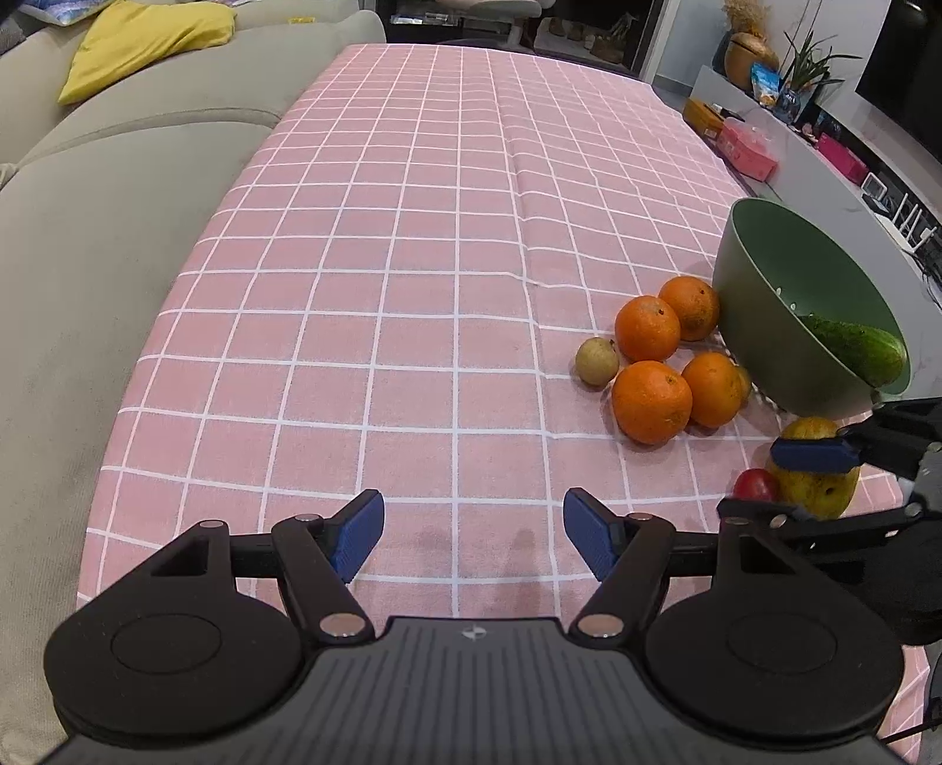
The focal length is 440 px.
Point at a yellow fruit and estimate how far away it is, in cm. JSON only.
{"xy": [596, 359], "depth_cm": 24.0}
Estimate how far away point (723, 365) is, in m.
0.231
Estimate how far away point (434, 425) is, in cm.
22.7
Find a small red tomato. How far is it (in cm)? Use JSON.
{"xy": [753, 484], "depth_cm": 21.3}
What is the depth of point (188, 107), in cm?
43.9
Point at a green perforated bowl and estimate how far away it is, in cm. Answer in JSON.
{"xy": [780, 266], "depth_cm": 32.7}
